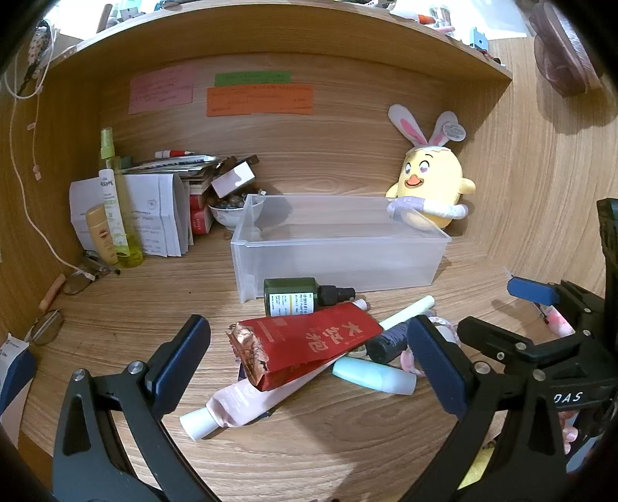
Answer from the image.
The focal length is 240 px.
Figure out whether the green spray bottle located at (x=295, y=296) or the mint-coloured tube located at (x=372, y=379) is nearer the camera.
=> the mint-coloured tube
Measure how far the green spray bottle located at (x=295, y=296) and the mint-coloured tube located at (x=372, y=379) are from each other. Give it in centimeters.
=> 10.5 cm
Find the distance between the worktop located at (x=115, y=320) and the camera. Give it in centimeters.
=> 20.6 cm
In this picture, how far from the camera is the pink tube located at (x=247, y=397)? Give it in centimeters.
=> 14.6 cm
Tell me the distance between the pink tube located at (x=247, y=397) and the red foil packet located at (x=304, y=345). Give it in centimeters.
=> 6.1 cm
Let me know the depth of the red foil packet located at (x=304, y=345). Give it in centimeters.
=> 17.4 cm
